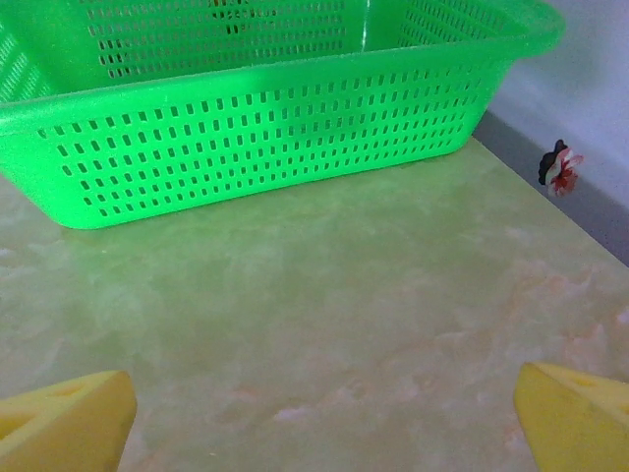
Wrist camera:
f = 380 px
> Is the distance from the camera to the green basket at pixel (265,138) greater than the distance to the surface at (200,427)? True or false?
True.
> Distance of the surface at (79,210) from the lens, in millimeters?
Roughly 217 millimeters.
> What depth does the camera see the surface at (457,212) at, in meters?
About 0.252 meters.
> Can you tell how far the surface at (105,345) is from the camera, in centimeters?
It's roughly 18.3 centimeters from the lens.
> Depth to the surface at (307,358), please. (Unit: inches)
It's 7.1 inches away.
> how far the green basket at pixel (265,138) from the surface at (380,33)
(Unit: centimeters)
That's roughly 25.9 centimeters.
